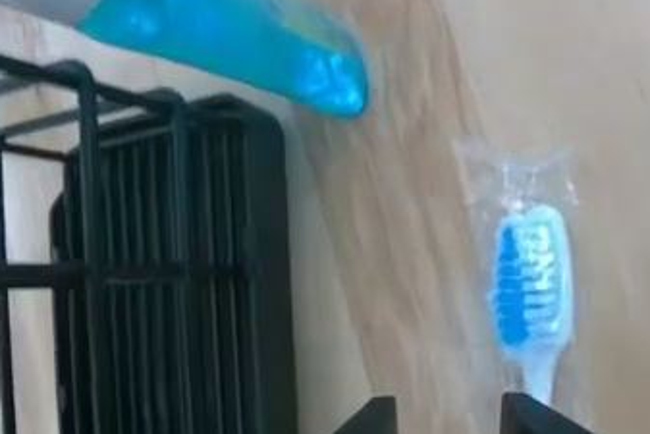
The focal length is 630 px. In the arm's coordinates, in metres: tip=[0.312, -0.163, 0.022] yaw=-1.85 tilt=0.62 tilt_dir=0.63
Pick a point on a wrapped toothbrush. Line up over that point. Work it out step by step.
Wrapped toothbrush: pixel (535, 336)
Where the gripper would land: (522, 389)
Offset right in the picture ≈ 0.003 m
Offset up in the picture ≈ 0.012 m
Picture right, in the arm's axes = (cos(yaw), sin(yaw)) = (cos(-1.85), sin(-1.85)) = (-0.276, -0.961)
Picture up, in the arm's axes = (-sin(yaw), cos(yaw)) = (0.961, -0.276)
Move = offset right × picture right + offset up × picture up = 0.003 × (-0.276, -0.961) + 0.012 × (0.961, -0.276) = (0.011, -0.006) m
Goal = tip + move = (0.312, -0.163) + (0.011, -0.006) = (0.323, -0.169) m
Length of the move = √(0.011² + (-0.006)²) = 0.013 m
Already lined up (within 0.02 m)? 0.013 < 0.02, so yes
